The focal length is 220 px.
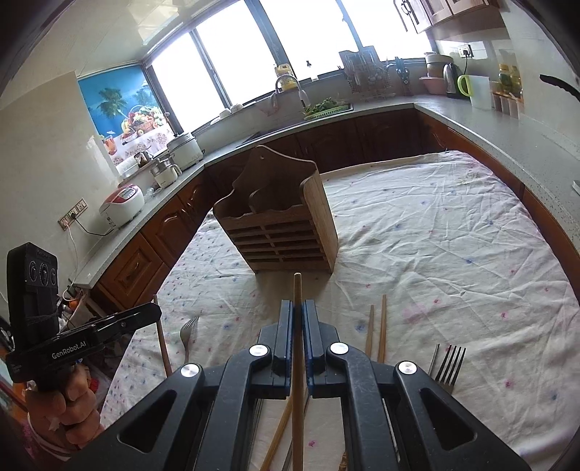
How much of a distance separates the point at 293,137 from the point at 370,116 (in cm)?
46.4

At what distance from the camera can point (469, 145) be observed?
45.0 cm

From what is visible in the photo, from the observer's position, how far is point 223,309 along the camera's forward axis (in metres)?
0.34

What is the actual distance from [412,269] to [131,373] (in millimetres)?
507

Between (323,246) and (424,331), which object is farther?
(323,246)

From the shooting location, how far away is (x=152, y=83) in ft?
5.04

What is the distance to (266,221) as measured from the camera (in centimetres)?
28.5

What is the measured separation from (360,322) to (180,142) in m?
1.93

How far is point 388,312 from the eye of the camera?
0.24 m

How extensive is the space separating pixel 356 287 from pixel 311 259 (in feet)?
0.24

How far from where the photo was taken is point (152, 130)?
1654 millimetres

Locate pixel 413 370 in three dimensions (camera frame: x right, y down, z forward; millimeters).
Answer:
(41, 42, 61)

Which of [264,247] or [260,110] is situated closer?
[264,247]

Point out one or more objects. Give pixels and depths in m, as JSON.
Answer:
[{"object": "rice cooker", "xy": [123, 202], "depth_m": 1.000}]

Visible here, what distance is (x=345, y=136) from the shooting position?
113.3cm

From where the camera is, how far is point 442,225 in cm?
29.7

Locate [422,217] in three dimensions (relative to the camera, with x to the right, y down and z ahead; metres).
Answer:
(0.213, -0.051, 0.328)
